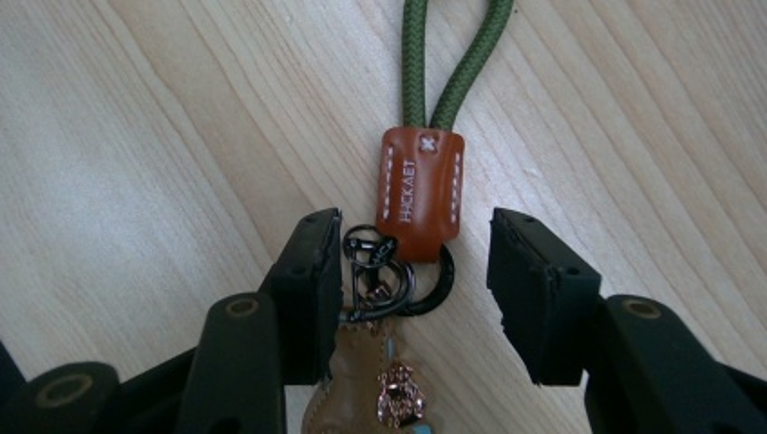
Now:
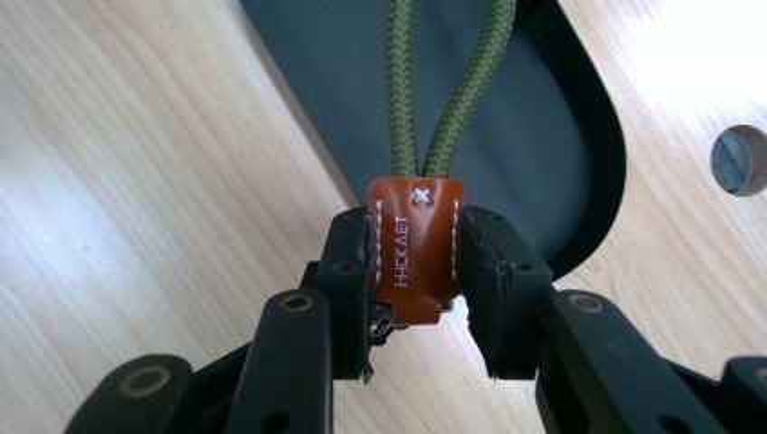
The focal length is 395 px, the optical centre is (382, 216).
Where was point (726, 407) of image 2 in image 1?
on the gripper
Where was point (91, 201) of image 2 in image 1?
out of view
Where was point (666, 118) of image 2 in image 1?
out of view
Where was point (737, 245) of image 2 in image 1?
out of view
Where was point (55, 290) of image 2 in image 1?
[235, 88]
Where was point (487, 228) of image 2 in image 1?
on the gripper
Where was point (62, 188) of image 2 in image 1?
out of view
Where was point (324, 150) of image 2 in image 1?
out of view
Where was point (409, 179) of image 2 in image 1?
moved
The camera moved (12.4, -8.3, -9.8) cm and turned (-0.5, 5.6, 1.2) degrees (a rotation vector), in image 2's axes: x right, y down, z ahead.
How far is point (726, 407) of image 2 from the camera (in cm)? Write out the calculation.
Same point in image 1: it moves with the camera, so can't triangulate
Depth by eye ≈ 5.5 cm
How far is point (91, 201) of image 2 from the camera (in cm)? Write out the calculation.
Same point in image 1: out of view, so can't triangulate
Depth by eye ≈ 22.2 cm
